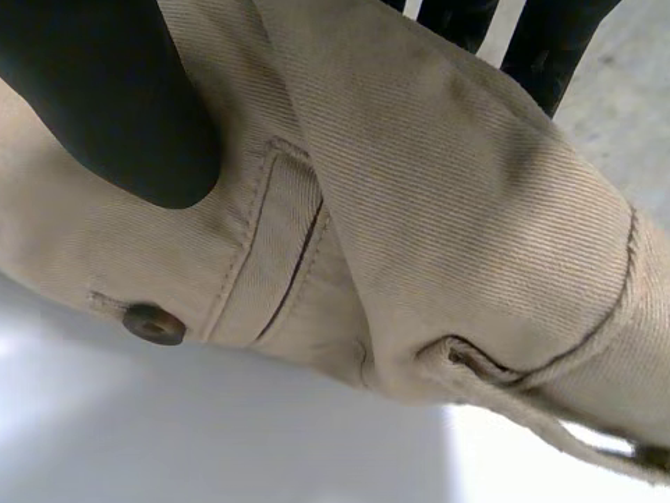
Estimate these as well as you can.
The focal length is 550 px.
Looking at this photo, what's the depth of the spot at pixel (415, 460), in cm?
20.5 centimetres
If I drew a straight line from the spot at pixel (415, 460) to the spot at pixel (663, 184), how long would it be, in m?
0.432 metres
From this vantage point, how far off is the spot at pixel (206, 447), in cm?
16.1 centimetres
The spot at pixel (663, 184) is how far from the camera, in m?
0.512 metres
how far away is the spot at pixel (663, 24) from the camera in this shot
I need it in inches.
19.2 inches
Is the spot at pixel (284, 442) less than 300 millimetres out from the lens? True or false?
true
